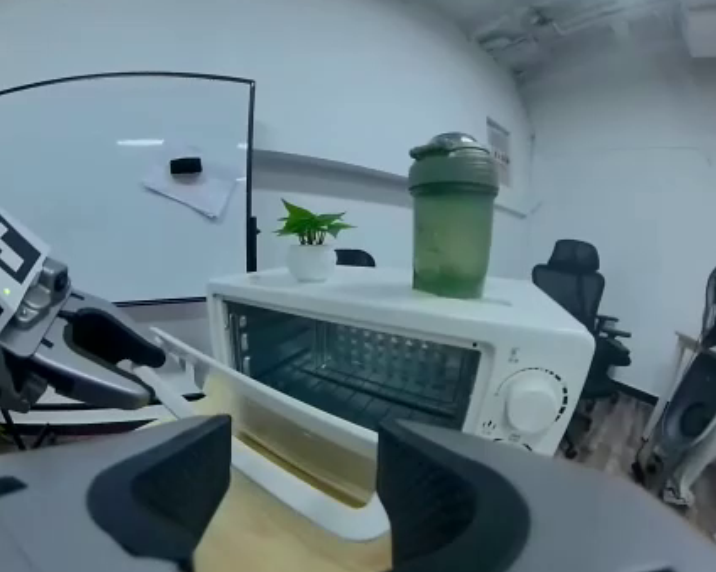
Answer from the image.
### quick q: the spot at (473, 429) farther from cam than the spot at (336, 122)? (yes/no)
no

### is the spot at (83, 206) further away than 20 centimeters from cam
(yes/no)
yes

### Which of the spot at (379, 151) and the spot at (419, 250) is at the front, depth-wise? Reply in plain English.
The spot at (419, 250) is nearer the lens.

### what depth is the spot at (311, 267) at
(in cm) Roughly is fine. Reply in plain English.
It's about 29 centimeters away.

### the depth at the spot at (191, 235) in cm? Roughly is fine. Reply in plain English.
Looks like 80 centimeters.

